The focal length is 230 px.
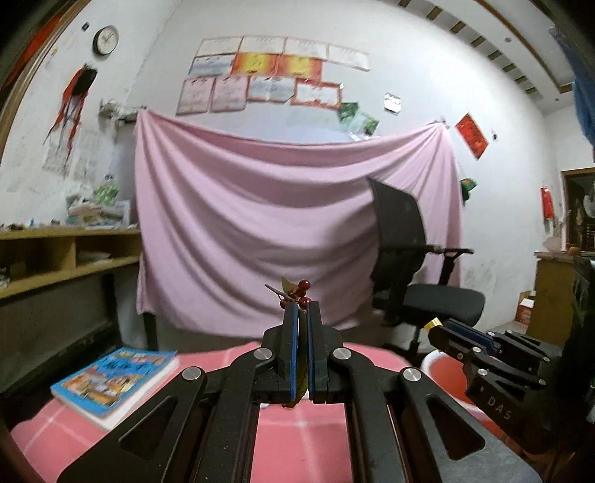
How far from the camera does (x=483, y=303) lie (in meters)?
0.731

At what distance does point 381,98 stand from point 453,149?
1.954ft

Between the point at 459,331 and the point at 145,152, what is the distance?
130.8cm

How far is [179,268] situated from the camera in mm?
965

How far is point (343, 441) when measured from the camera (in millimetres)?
180

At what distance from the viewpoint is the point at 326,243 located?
108.4 cm

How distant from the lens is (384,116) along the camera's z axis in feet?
3.798

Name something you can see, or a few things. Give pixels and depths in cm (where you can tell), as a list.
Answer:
- red bin [443,372]: 39.0 cm
- pink checked table [298,438]: 18.5 cm
- pink hanging sheet [242,230]: 101.4 cm
- black office chair [417,268]
- picture book [115,379]

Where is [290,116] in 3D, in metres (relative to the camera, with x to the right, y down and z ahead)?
(-0.041, -0.730, 1.091)

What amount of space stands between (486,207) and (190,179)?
2.008 meters

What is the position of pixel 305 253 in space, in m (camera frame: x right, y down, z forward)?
(0.031, 0.012, 1.071)

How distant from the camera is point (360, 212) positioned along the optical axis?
1124 millimetres

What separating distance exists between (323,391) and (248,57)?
1.613 m

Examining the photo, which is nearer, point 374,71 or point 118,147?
point 118,147

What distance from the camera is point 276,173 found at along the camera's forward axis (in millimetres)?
1046

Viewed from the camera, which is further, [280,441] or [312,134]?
[312,134]

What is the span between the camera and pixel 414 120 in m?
1.185

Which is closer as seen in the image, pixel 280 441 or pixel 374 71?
pixel 280 441
